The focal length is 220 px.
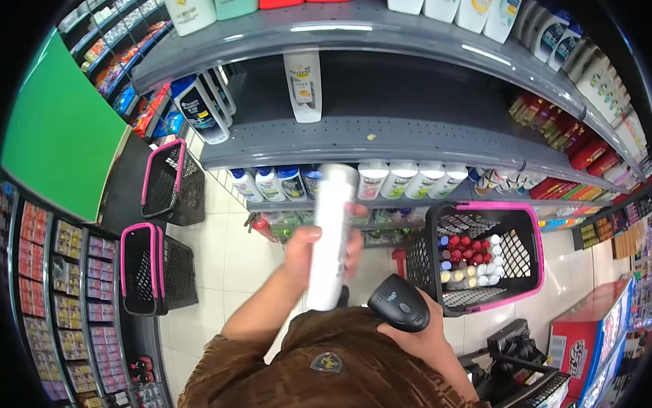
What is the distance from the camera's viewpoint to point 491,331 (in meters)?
1.171

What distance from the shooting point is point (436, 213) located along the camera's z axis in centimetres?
61.6

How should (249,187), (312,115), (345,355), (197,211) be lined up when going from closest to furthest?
(345,355) < (312,115) < (249,187) < (197,211)

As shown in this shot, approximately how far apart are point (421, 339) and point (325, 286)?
17.3 centimetres

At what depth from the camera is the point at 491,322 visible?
1211 mm

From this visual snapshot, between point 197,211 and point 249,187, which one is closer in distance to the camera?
point 249,187

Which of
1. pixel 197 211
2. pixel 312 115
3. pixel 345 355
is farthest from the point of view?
pixel 197 211

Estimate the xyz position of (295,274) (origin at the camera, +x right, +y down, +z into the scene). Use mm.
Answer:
(-47, 105, 320)

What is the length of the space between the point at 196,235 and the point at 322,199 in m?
1.639

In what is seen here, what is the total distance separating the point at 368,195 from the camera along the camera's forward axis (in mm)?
719

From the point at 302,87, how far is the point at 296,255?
309 mm

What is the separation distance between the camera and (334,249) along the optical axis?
0.300 m

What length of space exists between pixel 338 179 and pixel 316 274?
0.137 meters

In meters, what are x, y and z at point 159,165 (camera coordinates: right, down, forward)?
(-1.288, -0.312, 1.332)

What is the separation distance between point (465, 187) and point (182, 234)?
6.340ft

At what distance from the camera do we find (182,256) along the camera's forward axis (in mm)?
1280

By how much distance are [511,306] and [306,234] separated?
6.659 ft

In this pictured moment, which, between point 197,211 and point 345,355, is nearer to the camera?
point 345,355

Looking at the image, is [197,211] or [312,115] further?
[197,211]

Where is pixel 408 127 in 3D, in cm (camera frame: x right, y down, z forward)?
(19.4, -18.3, 47.7)

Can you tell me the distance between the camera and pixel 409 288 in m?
0.273

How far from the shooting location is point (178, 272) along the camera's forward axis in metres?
1.185

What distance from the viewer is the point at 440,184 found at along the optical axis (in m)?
0.668
